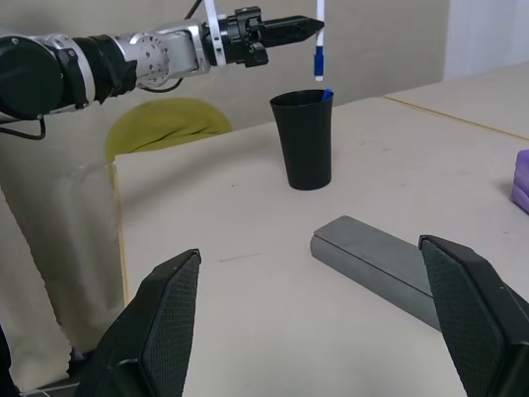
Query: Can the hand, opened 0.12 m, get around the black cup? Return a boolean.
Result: True
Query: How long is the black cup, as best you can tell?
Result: Roughly 0.131 m.
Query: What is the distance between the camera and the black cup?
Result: Roughly 0.472 m.
